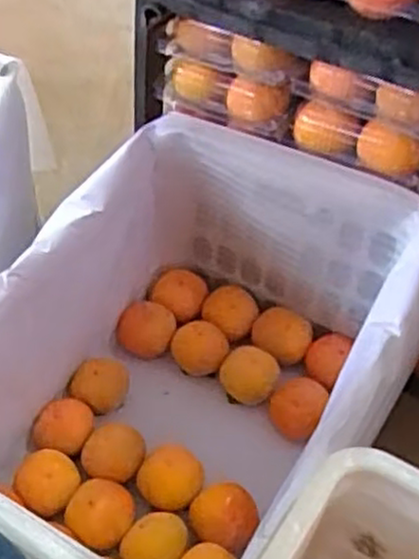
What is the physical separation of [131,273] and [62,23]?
2.370 feet

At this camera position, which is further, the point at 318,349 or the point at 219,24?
the point at 318,349

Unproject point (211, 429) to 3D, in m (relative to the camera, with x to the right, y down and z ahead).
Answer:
(0.002, 0.150, 0.708)

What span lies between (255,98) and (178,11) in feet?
0.336

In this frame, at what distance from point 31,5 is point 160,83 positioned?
668 millimetres

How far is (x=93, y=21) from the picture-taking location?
1258 mm

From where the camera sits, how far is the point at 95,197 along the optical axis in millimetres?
622

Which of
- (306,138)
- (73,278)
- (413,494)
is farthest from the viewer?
(306,138)

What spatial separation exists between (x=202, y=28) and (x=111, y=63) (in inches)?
22.15

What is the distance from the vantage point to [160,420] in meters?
0.720

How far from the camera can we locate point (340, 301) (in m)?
0.718

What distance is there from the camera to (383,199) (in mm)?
647

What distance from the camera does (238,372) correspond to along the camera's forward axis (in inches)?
28.00

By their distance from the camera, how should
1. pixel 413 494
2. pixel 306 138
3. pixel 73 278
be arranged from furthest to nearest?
pixel 306 138 > pixel 73 278 > pixel 413 494

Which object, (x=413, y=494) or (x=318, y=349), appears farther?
(x=318, y=349)

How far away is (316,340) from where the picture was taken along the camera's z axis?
74.9cm

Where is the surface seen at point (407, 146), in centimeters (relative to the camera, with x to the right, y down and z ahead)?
(16.6, -11.1, 64.7)

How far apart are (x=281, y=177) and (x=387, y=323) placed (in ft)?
0.597

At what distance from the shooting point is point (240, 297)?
30.25 inches

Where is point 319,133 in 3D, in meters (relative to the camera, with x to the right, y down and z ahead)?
(0.099, -0.131, 0.687)

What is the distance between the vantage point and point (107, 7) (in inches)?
50.44

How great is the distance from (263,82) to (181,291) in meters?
0.223

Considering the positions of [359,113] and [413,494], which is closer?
[413,494]
